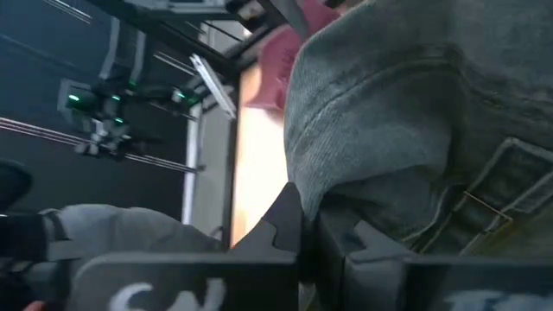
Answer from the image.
In this image, the depth of the surface at column 232, row 198 is roughly 57 cm.
The camera is separated from the surface at column 52, row 36 by 224 cm.
A string stretched from the surface at column 320, row 218 to the surface at column 153, row 188 would measure 244 cm.
